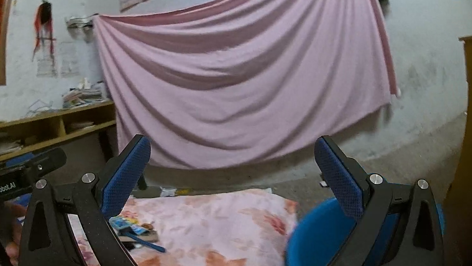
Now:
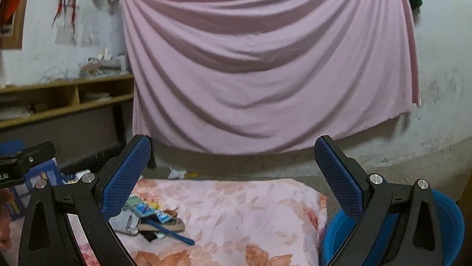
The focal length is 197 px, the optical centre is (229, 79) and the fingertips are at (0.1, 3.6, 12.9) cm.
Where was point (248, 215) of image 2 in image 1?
[212, 225]
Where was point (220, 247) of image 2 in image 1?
[186, 253]
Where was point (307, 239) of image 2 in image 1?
[265, 244]
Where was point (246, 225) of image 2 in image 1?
[209, 234]
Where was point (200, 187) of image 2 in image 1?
[173, 202]
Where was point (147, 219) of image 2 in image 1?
[125, 232]
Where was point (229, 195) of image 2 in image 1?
[197, 208]
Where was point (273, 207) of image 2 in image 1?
[234, 217]
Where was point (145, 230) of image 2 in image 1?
[125, 241]
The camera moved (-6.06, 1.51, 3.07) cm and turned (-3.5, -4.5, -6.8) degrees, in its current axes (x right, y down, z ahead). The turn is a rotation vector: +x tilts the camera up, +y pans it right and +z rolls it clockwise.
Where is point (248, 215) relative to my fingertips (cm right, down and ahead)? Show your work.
Match in image 1: (212, 225)
Lens distortion: too large to triangulate
Estimated depth ≈ 23.5 cm
Right of the camera ≈ 2.7 cm
Down from the camera ≈ 19.8 cm
From the fingertips = (right, down, depth) − fingertips = (2.7, 19.8, 23.5) − (0.1, 3.6, 12.9) = (2.6, 16.2, 10.6) cm
Between the fingers? no
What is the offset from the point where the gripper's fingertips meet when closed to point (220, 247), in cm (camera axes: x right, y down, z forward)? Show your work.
Match in image 1: (186, 253)
Lens distortion: too large to triangulate
Estimated depth ≈ 17.6 cm
Right of the camera ≈ -1.2 cm
Down from the camera ≈ 20.7 cm
From the fingertips = (right, down, depth) − fingertips = (-1.2, 20.7, 17.6) − (0.1, 3.6, 12.9) = (-1.3, 17.1, 4.7) cm
Between the fingers? no
